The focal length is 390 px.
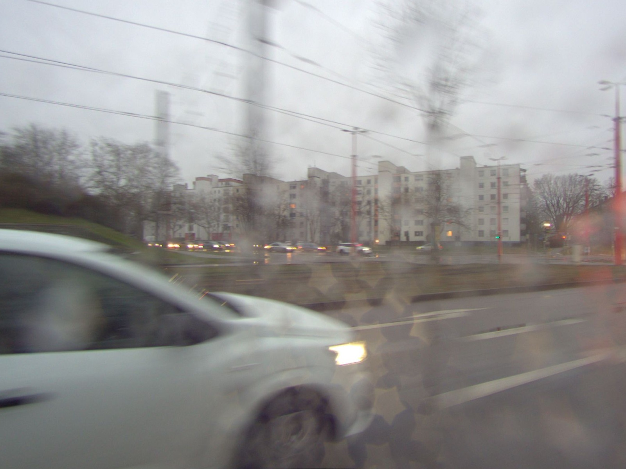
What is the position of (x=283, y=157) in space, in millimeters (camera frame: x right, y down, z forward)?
(-1665, -4202, 21860)

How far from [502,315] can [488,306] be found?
2.24 ft

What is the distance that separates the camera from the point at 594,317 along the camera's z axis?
7.21m

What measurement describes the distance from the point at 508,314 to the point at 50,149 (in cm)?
7145

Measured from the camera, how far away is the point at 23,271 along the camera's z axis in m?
2.32

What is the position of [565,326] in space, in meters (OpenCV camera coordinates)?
(4.46, 1.57, 6.68)

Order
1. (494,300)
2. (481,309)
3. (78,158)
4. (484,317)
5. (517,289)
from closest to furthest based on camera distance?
(484,317)
(481,309)
(494,300)
(517,289)
(78,158)

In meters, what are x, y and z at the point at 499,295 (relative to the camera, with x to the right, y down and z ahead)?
(5.10, 1.60, 10.42)

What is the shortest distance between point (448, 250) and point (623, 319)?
170 inches

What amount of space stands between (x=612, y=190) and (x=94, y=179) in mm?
74693

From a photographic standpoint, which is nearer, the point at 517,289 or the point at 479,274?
the point at 517,289

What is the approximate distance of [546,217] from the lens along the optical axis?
3146 centimetres

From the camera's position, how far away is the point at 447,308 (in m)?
7.96

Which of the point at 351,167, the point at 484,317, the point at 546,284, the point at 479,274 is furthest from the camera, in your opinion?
the point at 351,167

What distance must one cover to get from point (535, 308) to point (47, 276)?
867cm

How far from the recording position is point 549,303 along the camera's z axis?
8717 mm

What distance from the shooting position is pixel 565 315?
292 inches

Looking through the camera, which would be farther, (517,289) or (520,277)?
(520,277)

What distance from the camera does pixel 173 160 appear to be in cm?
4457

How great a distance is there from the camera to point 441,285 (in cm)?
1064

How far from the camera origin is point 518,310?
7774 millimetres

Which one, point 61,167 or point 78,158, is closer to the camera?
point 61,167

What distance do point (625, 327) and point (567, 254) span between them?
22.7 meters
